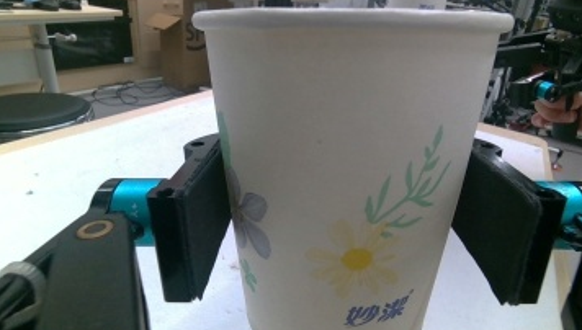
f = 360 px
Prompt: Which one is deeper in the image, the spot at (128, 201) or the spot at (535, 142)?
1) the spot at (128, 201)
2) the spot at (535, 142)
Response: 2

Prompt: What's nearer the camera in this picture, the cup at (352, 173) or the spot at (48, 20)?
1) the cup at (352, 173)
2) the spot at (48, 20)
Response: 1

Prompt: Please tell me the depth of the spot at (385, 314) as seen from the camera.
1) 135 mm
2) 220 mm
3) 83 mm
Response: 3

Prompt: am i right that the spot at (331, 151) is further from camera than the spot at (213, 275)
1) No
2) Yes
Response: 1

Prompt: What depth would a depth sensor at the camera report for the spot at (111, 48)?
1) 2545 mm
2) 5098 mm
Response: 1

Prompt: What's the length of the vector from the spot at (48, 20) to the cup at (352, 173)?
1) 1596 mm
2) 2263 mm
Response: 1

